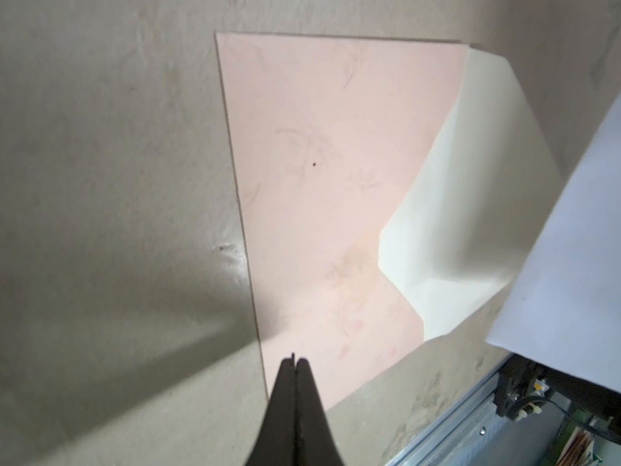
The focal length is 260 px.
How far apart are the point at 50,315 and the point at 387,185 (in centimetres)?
12.6

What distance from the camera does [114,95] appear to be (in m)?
0.06

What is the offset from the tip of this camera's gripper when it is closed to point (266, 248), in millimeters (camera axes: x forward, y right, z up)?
(2, -10, 43)

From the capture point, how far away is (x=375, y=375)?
0.537 ft

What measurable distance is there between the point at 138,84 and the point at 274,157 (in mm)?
42

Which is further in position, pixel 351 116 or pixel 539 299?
pixel 539 299

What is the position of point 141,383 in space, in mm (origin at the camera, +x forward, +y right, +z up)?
(87, -58, -48)

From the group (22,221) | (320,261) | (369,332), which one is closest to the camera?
(22,221)

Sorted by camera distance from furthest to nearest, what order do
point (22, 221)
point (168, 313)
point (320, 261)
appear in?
point (320, 261), point (168, 313), point (22, 221)

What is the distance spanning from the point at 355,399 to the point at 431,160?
0.13 meters

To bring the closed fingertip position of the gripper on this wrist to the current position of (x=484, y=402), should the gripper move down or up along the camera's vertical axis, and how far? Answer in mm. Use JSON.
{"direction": "down", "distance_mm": 121}

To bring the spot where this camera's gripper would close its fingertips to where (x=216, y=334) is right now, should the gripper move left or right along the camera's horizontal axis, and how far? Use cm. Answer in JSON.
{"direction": "left", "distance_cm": 2.9}

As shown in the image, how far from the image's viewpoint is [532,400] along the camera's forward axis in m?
0.33

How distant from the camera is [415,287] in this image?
0.518 ft

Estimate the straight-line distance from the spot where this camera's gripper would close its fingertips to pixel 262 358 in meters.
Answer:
0.02

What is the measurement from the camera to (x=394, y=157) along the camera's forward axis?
0.387 feet

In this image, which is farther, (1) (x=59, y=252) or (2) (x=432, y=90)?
(2) (x=432, y=90)

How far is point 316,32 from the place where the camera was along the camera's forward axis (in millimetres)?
84

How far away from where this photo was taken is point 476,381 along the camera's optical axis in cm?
26.8

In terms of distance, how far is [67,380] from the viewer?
2.94 inches

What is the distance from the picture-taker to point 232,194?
85 millimetres

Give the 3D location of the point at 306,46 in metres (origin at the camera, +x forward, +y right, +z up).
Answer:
(0.083, -0.002, 0.057)

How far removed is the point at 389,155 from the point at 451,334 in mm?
154

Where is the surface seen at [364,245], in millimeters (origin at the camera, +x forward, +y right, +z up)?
(124, 25, -5)

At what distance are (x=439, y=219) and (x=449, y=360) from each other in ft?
0.42

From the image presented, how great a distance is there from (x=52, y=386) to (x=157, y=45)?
0.10 m
